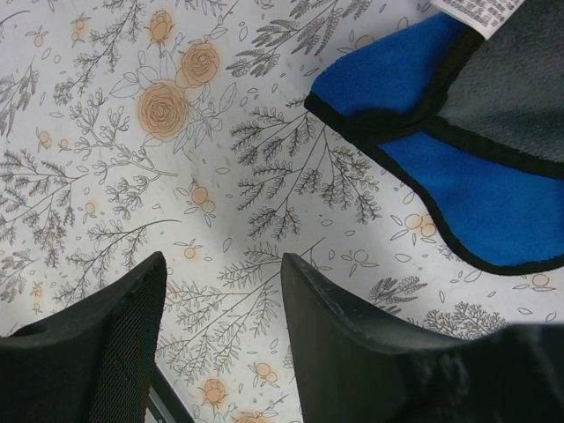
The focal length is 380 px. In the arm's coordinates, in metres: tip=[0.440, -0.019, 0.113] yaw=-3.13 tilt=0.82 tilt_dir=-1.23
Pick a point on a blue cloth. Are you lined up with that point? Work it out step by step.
Blue cloth: at (520, 216)
Spot straight below the gripper: (279, 226)
Gap right in the picture ≈ 0.126 m
Gap up in the picture ≈ 0.013 m
Picture right, in the arm's axes = (cos(yaw), sin(yaw)) = (cos(-3.13), sin(-3.13)) = (-1.000, -0.012)
Picture up, in the arm's axes = (-sin(yaw), cos(yaw)) = (0.012, -1.000)
Move = gap right * picture right + gap up * picture up = 0.126 * (-1.000, -0.012) + 0.013 * (0.012, -1.000) = (-0.126, -0.015) m
New position = tip + move = (0.440, -0.019) + (-0.126, -0.015) = (0.314, -0.034) m
Distance to move = sqrt((-0.126)^2 + (-0.015)^2) = 0.127 m
Lined up (within 0.02 m)? 0.127 >= 0.02, so no
